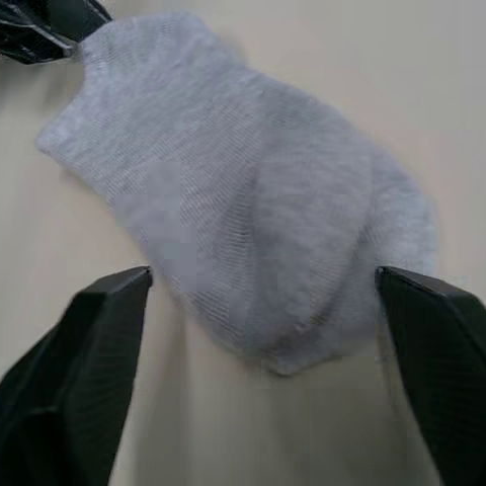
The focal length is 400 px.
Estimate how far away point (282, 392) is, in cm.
10.6
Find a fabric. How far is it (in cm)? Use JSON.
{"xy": [268, 212], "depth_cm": 10.8}
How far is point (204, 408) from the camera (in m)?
0.115
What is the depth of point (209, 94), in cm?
15.7
